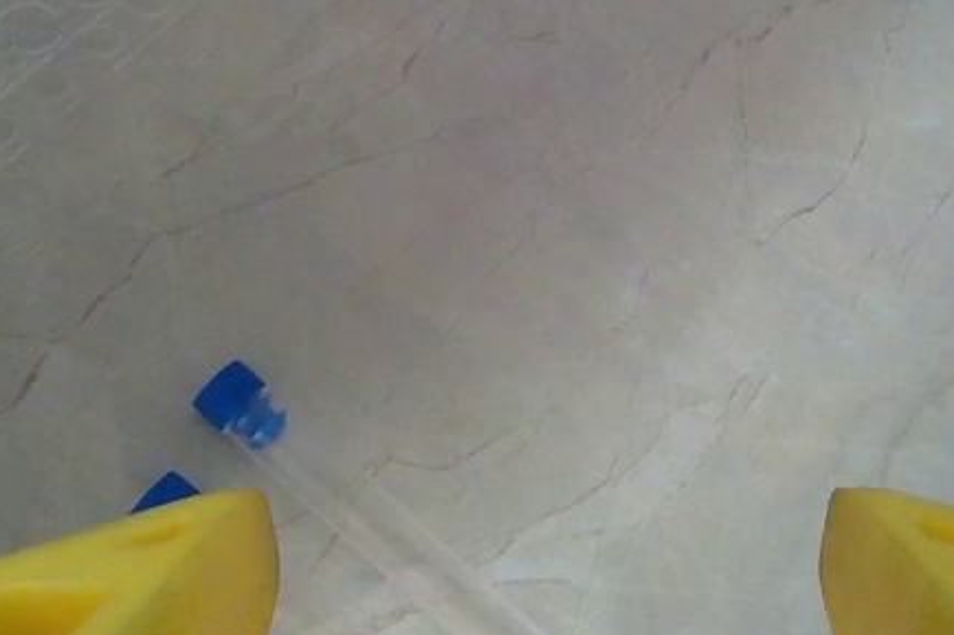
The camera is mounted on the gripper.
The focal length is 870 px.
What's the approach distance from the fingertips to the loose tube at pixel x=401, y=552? 90 millimeters
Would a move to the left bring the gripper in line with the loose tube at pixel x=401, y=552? yes
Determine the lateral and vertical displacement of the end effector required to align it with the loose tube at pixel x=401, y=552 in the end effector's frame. left: 36 millimeters / down: 101 millimeters
